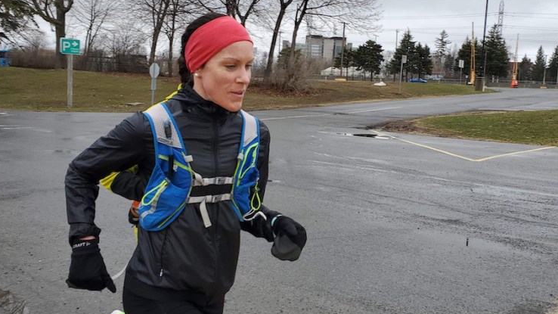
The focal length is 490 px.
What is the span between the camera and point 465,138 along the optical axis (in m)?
16.2

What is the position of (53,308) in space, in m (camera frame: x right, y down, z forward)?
(-1.55, 1.04, 3.51)

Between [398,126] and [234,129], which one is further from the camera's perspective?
[398,126]

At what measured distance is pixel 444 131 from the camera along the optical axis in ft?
57.3

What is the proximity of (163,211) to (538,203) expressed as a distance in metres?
6.69

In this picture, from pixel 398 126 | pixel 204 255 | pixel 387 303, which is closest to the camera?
pixel 204 255

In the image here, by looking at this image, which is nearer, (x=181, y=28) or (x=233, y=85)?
(x=233, y=85)

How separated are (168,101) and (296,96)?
3206cm

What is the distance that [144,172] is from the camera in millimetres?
2055

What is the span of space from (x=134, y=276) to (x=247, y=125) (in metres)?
0.75

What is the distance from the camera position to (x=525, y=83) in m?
77.2

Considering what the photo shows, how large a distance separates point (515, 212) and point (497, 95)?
35300 millimetres

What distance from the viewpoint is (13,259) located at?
4414 millimetres

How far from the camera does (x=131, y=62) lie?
4697 centimetres

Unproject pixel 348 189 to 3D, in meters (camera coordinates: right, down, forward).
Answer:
(1.08, 0.50, 7.64)

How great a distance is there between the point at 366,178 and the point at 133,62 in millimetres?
42274

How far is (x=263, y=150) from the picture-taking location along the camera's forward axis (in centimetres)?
224

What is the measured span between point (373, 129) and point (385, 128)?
2.01 ft

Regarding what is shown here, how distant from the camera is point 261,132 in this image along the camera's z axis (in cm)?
224

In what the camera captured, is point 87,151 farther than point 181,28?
No

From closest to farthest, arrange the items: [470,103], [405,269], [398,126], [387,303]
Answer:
1. [387,303]
2. [405,269]
3. [398,126]
4. [470,103]

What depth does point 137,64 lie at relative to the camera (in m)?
46.7

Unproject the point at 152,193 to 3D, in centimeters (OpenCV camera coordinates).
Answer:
(-48, 14, 190)
